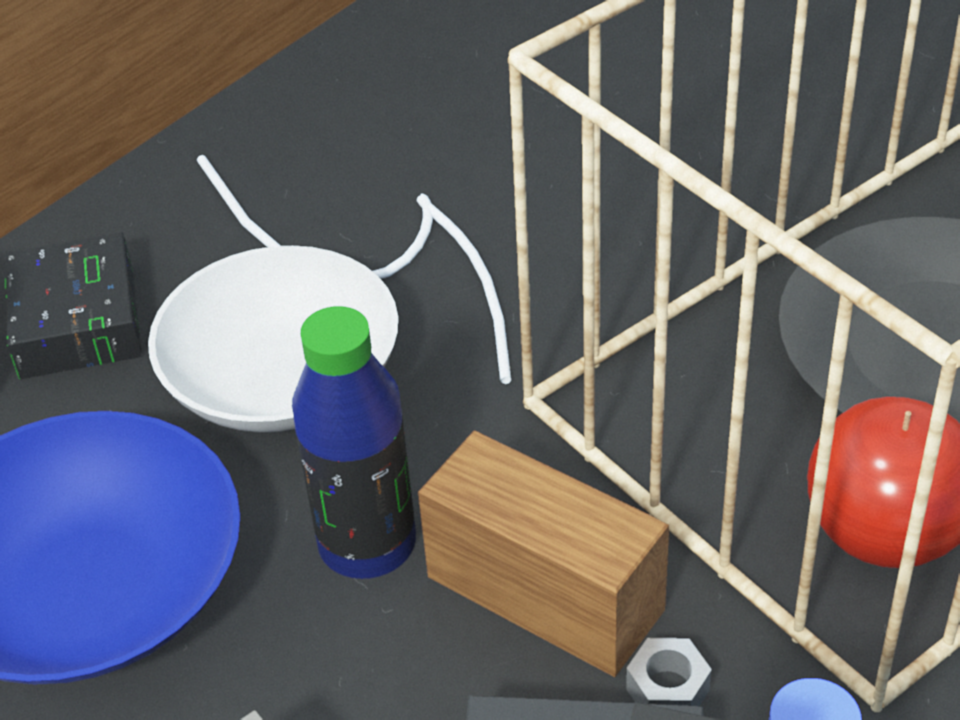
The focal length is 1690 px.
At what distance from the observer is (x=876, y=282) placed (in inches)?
36.46

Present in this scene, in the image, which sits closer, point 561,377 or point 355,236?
point 561,377

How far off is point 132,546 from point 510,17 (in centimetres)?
48.4

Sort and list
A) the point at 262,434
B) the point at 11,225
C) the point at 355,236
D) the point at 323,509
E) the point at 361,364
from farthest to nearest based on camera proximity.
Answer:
the point at 11,225 → the point at 355,236 → the point at 262,434 → the point at 323,509 → the point at 361,364

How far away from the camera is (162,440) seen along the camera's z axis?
83.4 cm

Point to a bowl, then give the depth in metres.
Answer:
(254, 331), 0.925 metres

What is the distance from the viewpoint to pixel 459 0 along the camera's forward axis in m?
1.150

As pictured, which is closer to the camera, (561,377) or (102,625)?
(102,625)

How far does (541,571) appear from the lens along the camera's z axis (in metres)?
0.742

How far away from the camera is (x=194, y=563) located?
807 millimetres

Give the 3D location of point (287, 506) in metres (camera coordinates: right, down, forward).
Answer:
(-0.096, 0.073, 0.843)

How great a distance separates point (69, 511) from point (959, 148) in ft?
1.836

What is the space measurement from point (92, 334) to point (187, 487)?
0.124m

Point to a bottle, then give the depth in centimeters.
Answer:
[352,447], 74.2 centimeters

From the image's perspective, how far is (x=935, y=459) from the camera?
624 millimetres

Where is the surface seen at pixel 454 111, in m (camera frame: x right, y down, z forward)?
(-0.016, -0.156, 1.063)

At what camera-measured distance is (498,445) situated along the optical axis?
77.7cm

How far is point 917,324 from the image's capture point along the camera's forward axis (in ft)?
1.958

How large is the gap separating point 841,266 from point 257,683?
39.2 cm
